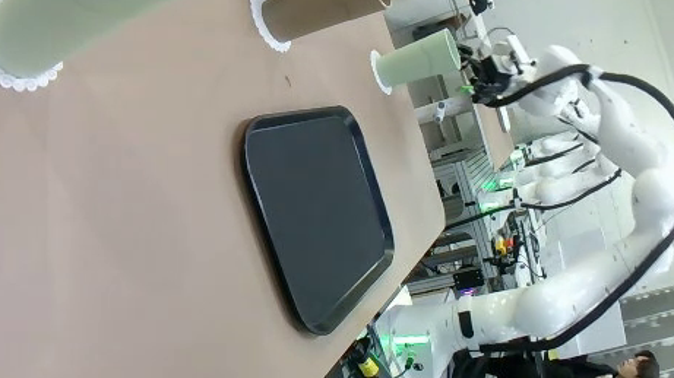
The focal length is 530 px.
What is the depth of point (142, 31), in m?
0.440
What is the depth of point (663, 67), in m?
4.433
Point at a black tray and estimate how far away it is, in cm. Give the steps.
Location: (306, 159)
Edge pixels: (290, 112), (352, 307)
Span in the image = sqrt((352 - 290)**2 + (307 - 112)**2) = 205 px
Actual span ~ 26.3 cm
Depth = focal length * actual span / span in the image = 530 * 26.3 / 205 = 68.0 cm
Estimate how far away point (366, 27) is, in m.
1.034
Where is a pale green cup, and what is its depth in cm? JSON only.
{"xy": [429, 57], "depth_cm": 99.9}
